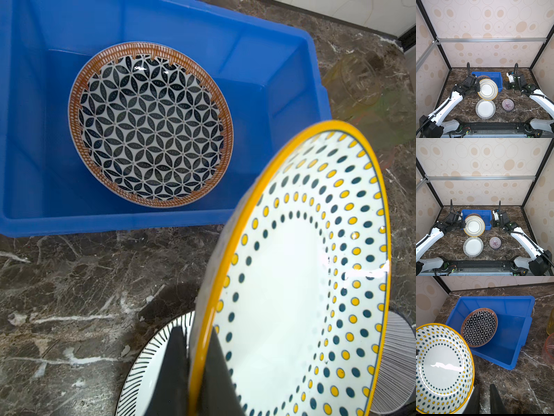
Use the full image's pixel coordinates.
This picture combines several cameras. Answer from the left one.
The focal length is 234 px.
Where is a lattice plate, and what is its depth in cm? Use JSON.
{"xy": [150, 126], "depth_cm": 31.5}
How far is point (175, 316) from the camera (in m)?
0.30
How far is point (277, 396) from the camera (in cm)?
14.9
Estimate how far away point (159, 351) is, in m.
0.26
